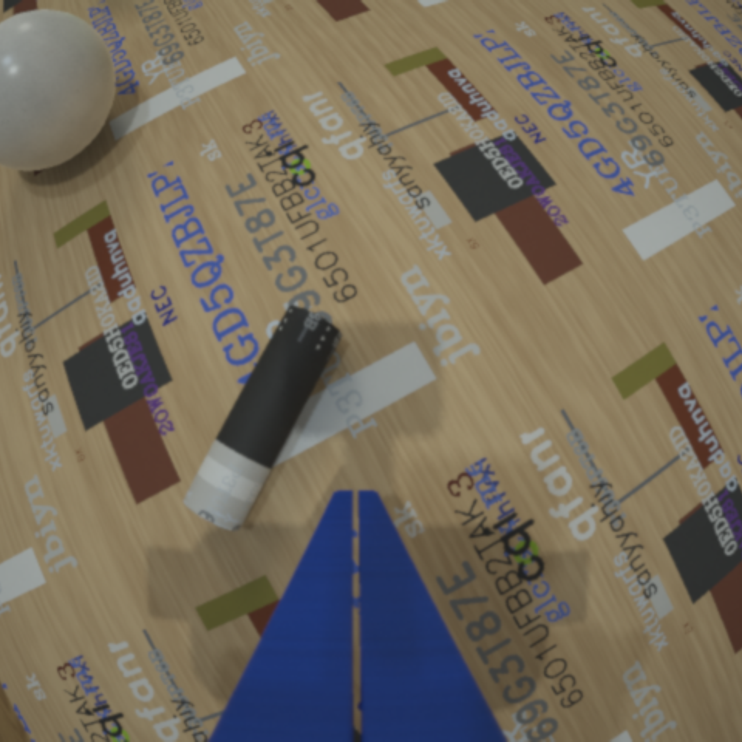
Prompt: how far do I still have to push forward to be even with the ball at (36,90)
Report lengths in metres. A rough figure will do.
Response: 0.06 m

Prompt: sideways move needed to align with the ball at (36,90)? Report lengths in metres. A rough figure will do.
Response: Left 0.11 m

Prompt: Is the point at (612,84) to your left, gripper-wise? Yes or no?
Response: No

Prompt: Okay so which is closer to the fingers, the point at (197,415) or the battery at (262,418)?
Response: The battery at (262,418)

